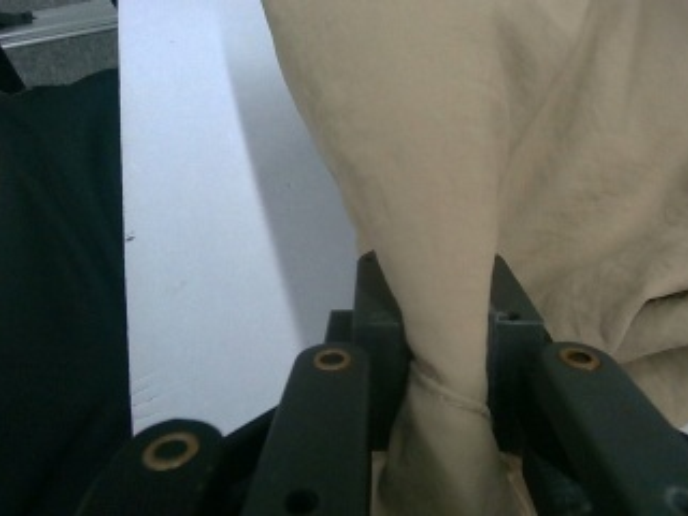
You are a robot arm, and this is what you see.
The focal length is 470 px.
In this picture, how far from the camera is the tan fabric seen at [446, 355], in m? That's 0.075m.
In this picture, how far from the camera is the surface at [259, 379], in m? That's 0.134m.
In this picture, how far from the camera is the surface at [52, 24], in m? That's 1.151m.
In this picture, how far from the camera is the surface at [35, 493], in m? That's 0.207m.
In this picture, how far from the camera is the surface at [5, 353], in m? That's 0.218m.
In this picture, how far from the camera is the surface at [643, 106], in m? That's 0.122m.
